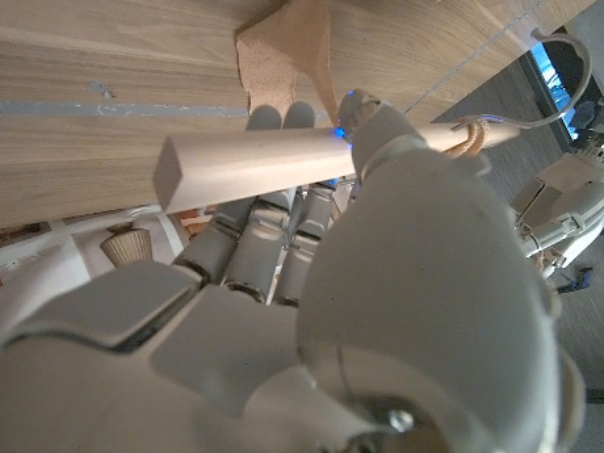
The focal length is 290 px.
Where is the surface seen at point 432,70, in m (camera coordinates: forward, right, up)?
(0.557, 0.252, 0.275)

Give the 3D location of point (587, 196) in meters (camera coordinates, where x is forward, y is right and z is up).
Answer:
(0.272, 0.279, 0.027)

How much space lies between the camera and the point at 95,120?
0.334 meters

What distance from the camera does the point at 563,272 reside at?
1.592 meters

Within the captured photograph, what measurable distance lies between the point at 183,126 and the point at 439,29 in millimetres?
403

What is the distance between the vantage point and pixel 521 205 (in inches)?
13.99

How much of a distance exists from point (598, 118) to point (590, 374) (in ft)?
6.958

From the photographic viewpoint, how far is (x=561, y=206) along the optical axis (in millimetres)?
284

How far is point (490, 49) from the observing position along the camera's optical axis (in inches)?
22.99

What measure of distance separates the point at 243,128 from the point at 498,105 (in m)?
1.804

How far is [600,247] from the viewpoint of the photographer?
1.473 metres

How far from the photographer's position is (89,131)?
347 mm

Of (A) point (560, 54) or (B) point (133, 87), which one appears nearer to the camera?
(B) point (133, 87)

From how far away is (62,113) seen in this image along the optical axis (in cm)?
30.9

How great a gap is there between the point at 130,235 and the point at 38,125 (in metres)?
0.251

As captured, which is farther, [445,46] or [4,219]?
[445,46]

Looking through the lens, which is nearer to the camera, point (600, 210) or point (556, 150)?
point (600, 210)

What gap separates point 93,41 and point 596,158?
0.487 meters

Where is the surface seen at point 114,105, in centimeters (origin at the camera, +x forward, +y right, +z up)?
(32.8, -19.9, 11.9)

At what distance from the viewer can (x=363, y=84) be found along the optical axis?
50.1 centimetres

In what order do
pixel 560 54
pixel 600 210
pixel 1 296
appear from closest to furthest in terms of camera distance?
pixel 600 210 < pixel 1 296 < pixel 560 54

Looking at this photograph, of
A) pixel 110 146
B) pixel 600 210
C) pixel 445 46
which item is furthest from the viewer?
pixel 445 46

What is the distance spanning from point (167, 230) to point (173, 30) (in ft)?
1.216
